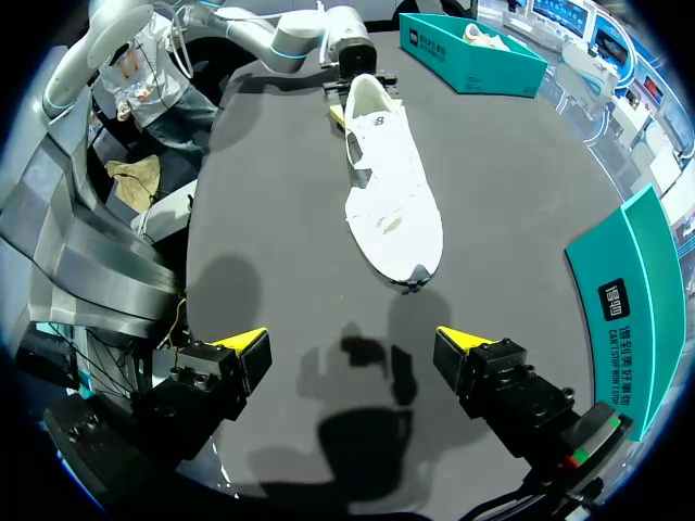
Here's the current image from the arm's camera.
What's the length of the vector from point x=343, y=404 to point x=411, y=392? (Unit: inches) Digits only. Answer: 3.2
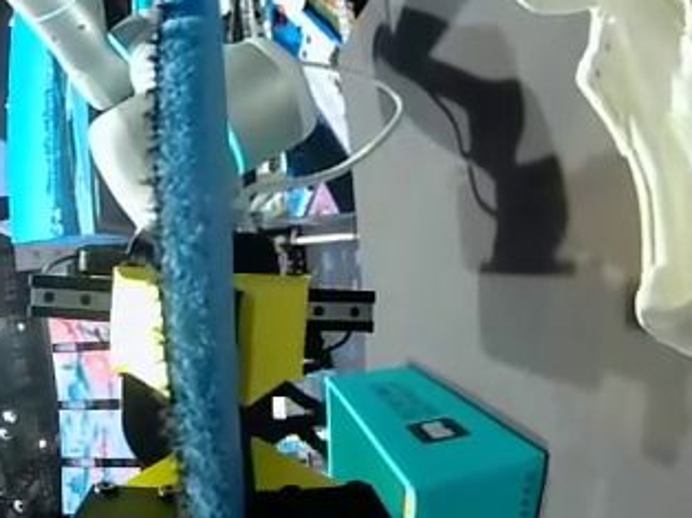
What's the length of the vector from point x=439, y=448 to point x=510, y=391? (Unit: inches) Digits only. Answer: 3.8
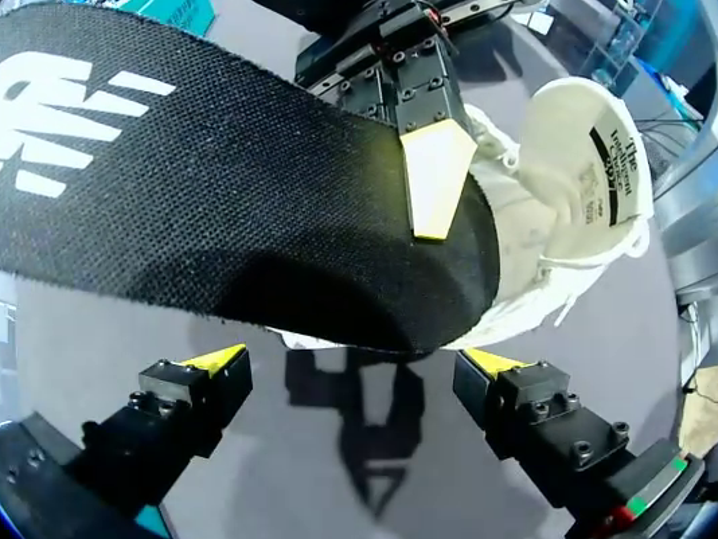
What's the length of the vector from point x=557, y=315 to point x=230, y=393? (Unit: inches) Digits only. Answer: 9.2
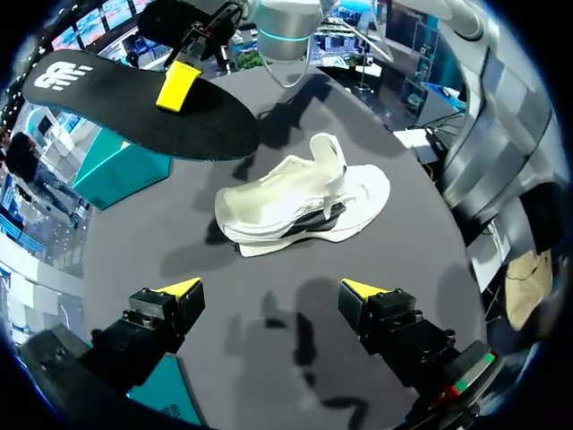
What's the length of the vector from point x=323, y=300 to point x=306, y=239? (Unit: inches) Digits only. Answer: 4.1
